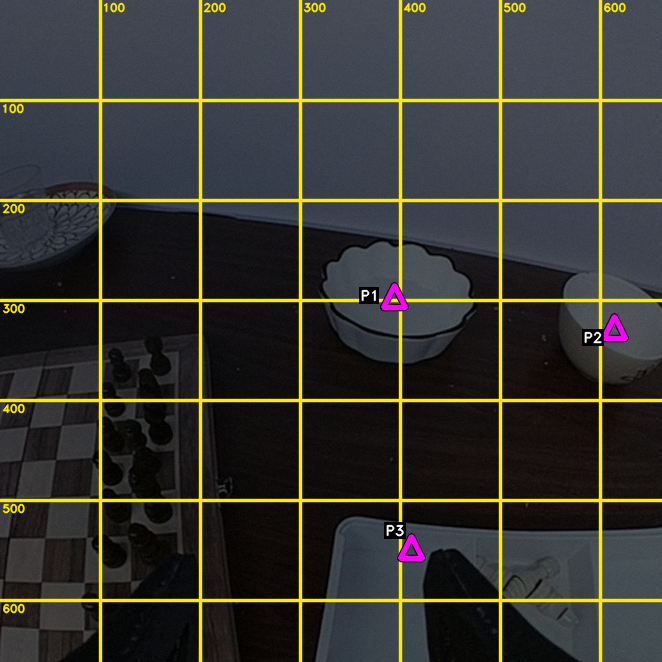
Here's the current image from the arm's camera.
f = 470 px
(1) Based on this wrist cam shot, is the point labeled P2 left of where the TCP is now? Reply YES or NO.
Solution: NO
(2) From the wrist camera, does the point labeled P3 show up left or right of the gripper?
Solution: Right
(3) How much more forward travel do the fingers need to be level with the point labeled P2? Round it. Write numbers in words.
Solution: Thirty centimetres
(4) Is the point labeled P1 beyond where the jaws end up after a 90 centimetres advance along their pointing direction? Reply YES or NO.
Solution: NO
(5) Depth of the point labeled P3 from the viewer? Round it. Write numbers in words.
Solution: Twenty-six centimetres
